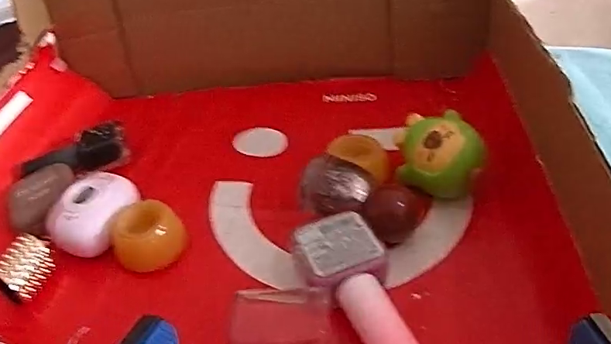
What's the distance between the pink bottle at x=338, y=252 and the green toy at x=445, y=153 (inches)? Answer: Around 2.9 in
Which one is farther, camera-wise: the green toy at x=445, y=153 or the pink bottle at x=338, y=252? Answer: The green toy
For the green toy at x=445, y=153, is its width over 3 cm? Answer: Yes
